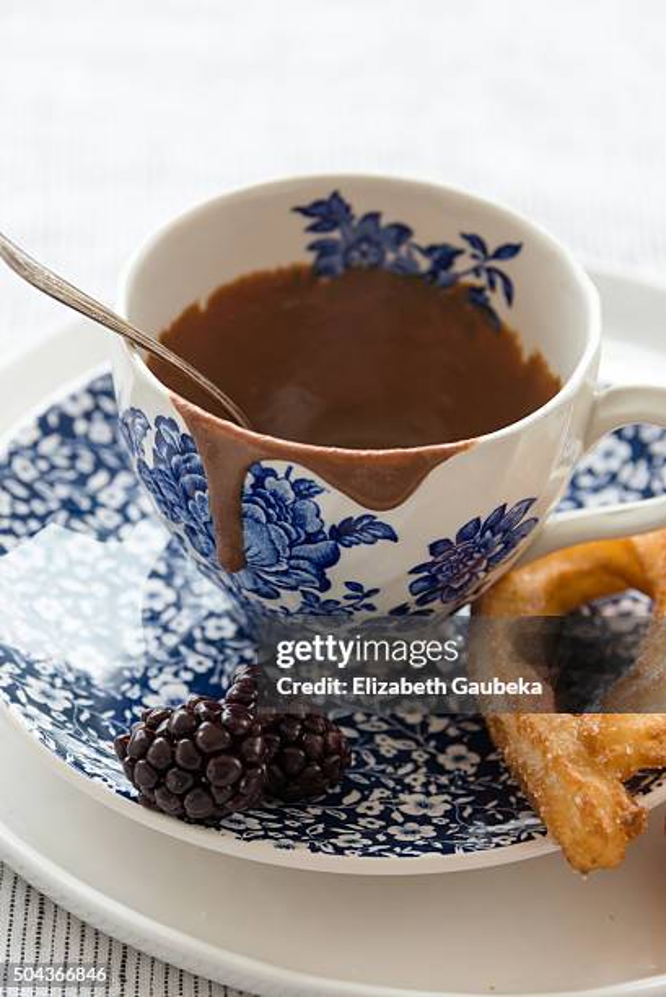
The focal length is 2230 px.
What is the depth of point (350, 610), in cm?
43.9
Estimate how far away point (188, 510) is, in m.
0.430
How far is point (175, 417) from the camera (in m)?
0.415
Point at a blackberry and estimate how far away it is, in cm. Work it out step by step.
Position in the image: (199, 753)
Edge pixels: (135, 787), (258, 722)
Size in the image = sqrt((258 - 135)**2 + (787 - 722)**2) = 139 px
True size ~ 2.5 cm
Depth = focal length * true size / size in the image = 2230 * 2.5 / 139 = 40.1 cm
